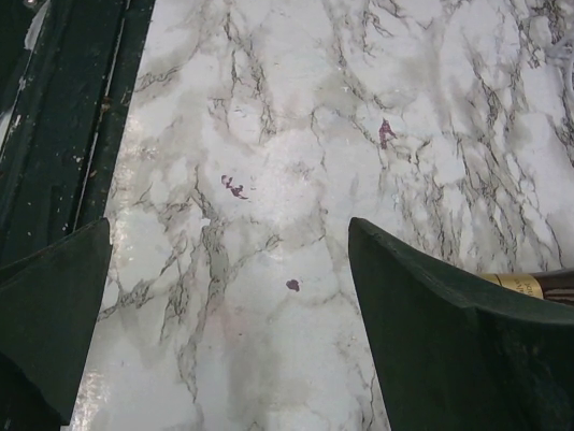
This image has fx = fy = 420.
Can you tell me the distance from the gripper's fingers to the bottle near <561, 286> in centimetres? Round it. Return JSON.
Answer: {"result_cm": 25}
